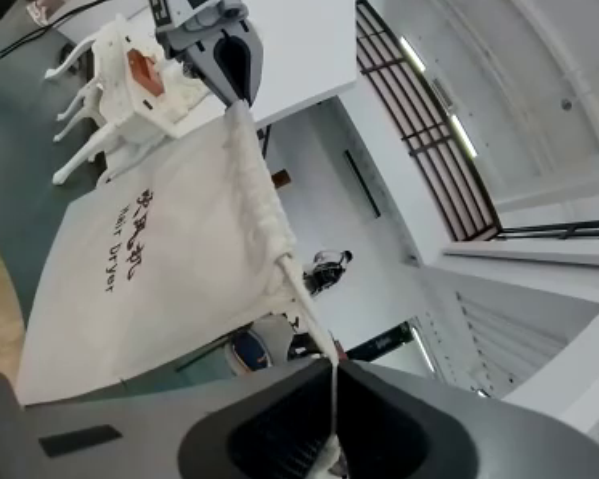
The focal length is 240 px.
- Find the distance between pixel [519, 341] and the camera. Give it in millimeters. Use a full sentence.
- Measured from the camera, pixel [519, 341] is 1675 millimeters away.
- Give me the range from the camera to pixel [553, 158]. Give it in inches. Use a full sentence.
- The depth of pixel [553, 158] is 117.3 inches.
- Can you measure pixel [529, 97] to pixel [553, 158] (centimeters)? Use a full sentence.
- Pixel [529, 97] and pixel [553, 158] are 124.8 centimeters apart.
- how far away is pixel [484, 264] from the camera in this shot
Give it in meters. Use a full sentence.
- Pixel [484, 264] has a depth from the camera of 1.782 meters.
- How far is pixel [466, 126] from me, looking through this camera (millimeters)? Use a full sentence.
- From the lens, pixel [466, 126] is about 4813 millimeters away.
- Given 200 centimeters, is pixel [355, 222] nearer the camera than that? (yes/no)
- No
